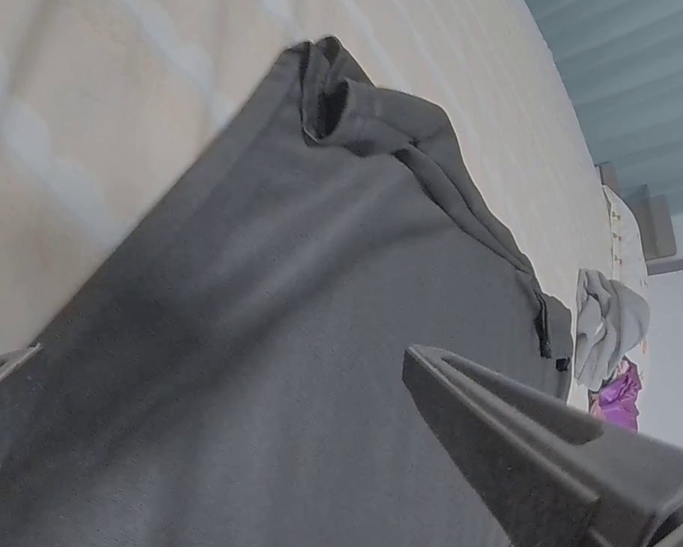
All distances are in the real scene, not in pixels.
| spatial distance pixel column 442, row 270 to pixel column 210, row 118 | 20 centimeters. |
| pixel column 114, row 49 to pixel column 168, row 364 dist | 12 centimeters. |
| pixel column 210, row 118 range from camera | 15 centimeters. |
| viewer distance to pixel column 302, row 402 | 18 centimeters. |
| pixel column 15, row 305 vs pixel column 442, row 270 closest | Pixel column 15, row 305. |
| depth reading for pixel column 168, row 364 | 13 centimeters. |
